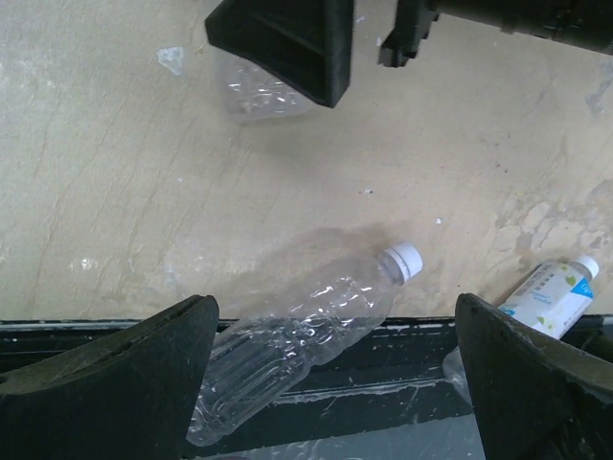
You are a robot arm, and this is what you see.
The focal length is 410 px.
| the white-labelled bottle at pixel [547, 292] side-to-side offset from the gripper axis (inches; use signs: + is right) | 8.0 |
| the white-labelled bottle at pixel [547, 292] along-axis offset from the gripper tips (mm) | 155 |
